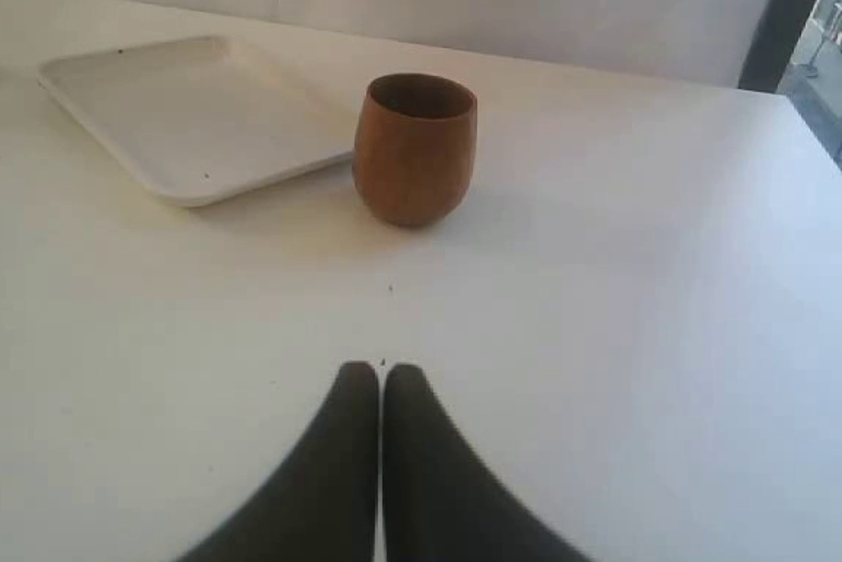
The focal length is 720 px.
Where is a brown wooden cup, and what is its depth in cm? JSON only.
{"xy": [415, 136], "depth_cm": 39.7}
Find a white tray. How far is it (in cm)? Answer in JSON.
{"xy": [205, 118], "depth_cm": 53.9}
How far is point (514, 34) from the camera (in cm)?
70.9
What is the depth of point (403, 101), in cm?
44.4
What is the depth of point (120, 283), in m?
0.38
